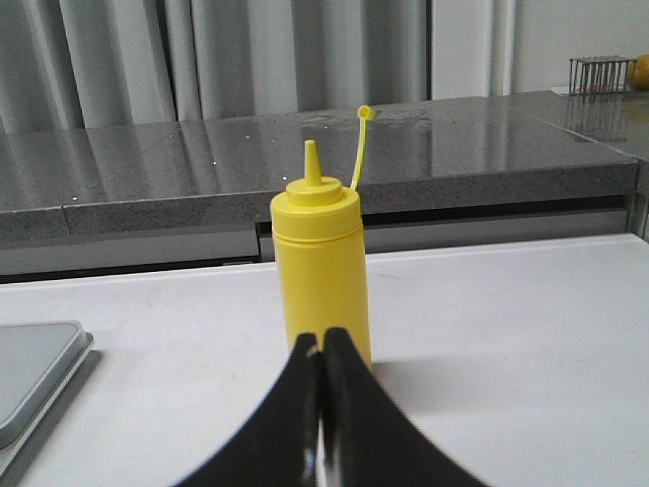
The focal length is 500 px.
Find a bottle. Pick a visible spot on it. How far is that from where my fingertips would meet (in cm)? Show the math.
Where the fingertips would meet: pixel (334, 368), depth: about 11.7 cm
Bottle: pixel (318, 238), depth: about 31.4 cm
Ahead = object depth - fingertip depth = 31.4 - 11.7 = 19.7 cm
Right of the fingertips: about -0.4 cm
Down from the fingertips: about -2.7 cm
Straight-line distance = sqrt(ahead^2 + right^2 + down^2) = sqrt(19.7^2 + (-0.4)^2 + (-2.7)^2) = 19.9 cm
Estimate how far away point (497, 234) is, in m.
0.625
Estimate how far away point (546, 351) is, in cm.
42.2
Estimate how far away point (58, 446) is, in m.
0.367
